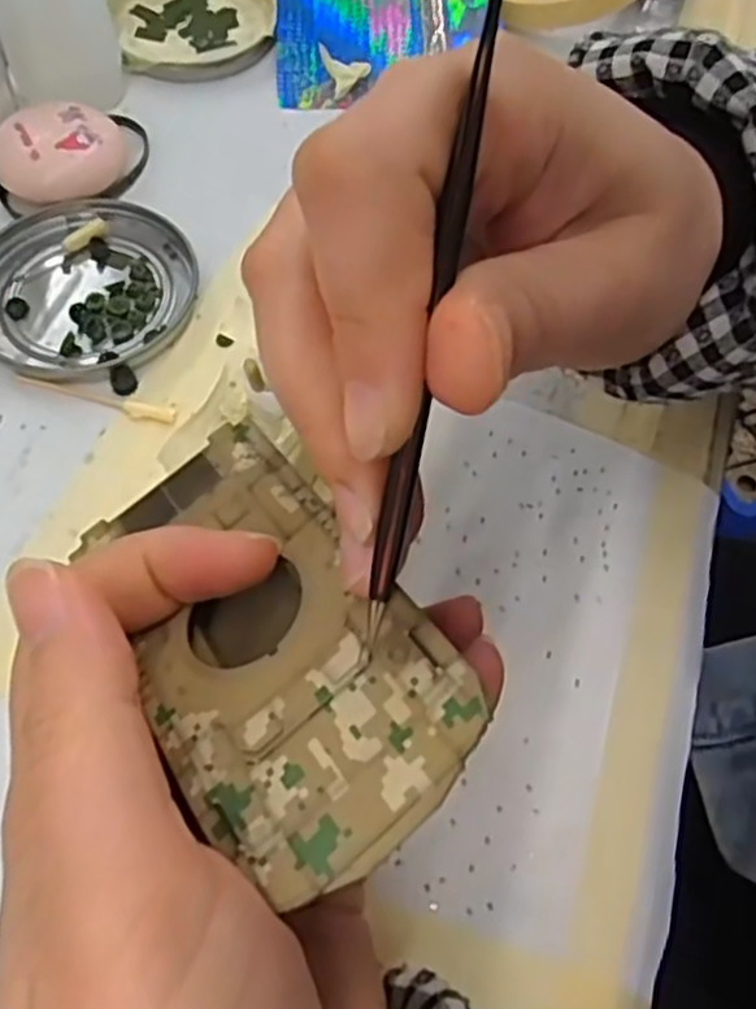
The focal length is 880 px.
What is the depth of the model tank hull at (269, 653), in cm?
17.3
